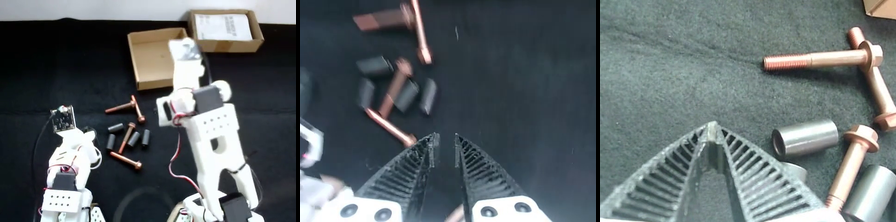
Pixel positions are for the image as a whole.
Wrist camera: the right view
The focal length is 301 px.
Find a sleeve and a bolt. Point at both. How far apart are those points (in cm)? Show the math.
Sleeve: at (805, 137), depth ≈ 16.4 cm
Bolt: at (852, 160), depth ≈ 17.1 cm
Gap in the image plane ≈ 3.1 cm
Depth gap = 17.1 - 16.4 = 0.7 cm
Total distance = √(gap in the image plane² + depth gap²) = √(3.1² + 0.7²) = 3.2 cm
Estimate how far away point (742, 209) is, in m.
0.09
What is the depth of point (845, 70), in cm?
20.2
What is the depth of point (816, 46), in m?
0.20
